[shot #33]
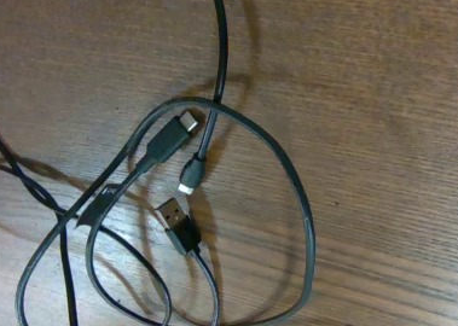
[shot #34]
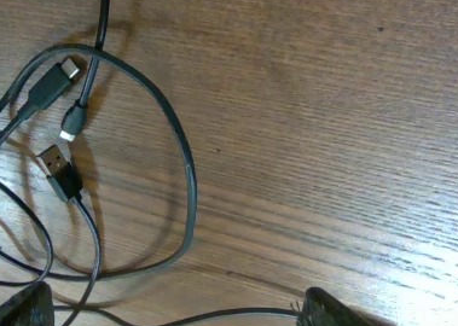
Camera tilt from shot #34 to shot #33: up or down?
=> Up.
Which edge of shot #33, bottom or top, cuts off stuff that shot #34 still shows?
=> Bottom.
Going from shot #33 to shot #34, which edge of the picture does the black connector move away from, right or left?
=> Right.
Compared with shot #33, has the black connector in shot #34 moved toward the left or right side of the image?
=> Left.
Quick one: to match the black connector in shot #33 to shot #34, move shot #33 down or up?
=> Up.
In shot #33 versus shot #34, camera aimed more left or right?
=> Left.
